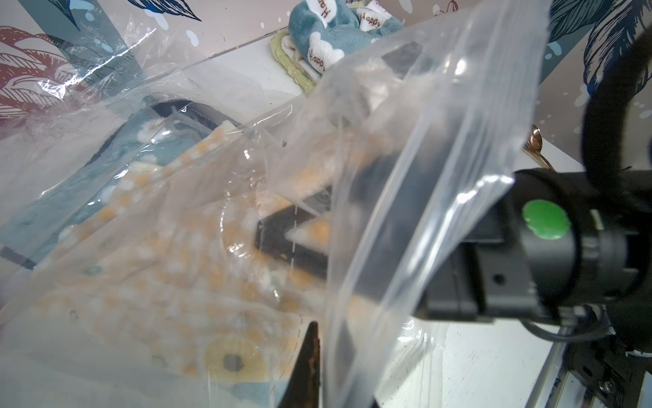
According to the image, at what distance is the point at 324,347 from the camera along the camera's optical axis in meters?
0.082

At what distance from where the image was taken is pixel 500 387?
10.21 inches

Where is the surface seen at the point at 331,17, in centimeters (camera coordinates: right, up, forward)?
(1.2, 28.4, 38.2)

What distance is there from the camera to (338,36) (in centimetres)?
35.9

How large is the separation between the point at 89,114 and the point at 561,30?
2.713ft

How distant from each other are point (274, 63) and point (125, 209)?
1.217 feet

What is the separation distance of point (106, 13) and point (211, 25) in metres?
0.165

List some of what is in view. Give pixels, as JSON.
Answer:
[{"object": "vacuum bag", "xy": [440, 123]}, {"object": "blue cloth", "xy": [70, 201]}]

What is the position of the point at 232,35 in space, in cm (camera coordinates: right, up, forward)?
(-20.1, 33.4, 49.6)

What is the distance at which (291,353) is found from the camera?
0.210 meters

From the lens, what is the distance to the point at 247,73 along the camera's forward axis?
444mm

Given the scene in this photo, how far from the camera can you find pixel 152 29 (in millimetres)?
406

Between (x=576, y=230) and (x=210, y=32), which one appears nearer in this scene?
(x=576, y=230)

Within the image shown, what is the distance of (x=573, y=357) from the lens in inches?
10.74

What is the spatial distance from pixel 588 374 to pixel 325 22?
566 millimetres

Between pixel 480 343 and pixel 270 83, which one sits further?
pixel 270 83

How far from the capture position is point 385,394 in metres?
0.242

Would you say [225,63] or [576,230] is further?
[225,63]
